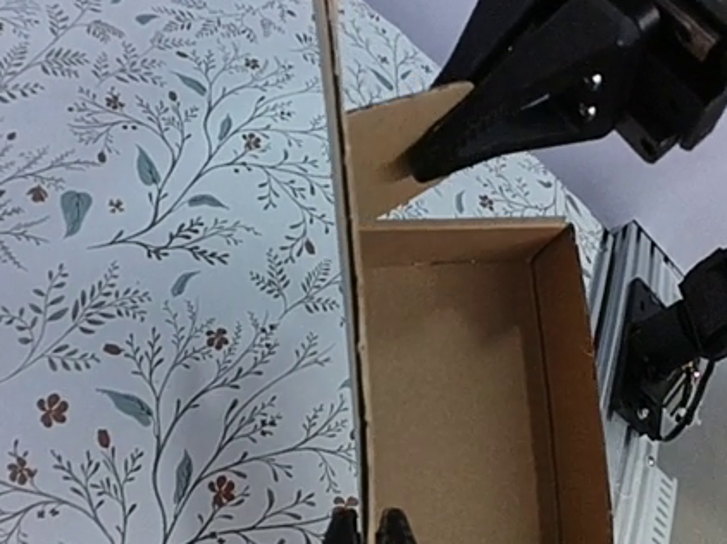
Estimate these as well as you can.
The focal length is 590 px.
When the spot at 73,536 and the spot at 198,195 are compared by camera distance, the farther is the spot at 198,195.
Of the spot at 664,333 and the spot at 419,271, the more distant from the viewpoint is the spot at 664,333.
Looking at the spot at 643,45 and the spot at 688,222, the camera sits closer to the spot at 643,45.
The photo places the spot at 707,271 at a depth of 474 mm.
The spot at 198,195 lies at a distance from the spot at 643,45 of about 295 mm.
